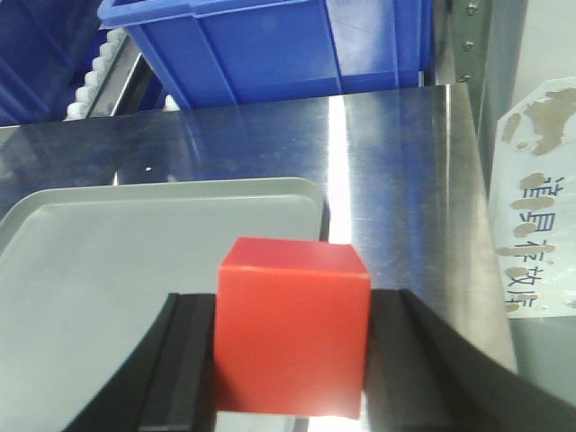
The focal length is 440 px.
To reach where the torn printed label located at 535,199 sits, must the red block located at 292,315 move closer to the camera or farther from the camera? farther
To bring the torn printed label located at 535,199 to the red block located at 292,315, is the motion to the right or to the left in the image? left
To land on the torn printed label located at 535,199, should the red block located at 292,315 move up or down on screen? up
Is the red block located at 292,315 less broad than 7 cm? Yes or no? yes
